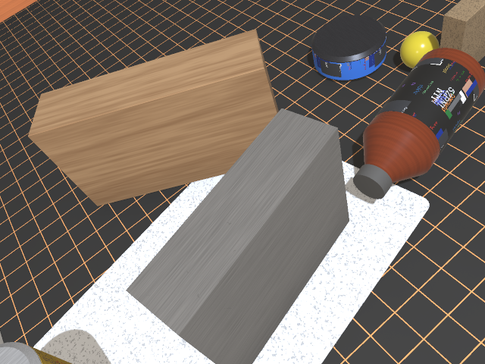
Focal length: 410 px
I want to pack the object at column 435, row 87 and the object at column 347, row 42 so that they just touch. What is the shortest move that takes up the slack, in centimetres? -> roughly 5.5 centimeters
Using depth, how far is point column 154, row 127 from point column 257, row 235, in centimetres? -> roughly 18.3 centimeters
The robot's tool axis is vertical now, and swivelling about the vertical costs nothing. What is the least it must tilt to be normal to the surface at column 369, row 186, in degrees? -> roughly 90°
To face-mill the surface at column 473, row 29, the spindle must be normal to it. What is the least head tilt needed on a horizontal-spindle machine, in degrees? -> roughly 0°
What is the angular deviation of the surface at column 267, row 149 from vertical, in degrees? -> roughly 90°
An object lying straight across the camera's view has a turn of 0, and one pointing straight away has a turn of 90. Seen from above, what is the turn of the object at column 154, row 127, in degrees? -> roughly 6°
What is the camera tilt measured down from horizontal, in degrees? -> roughly 51°
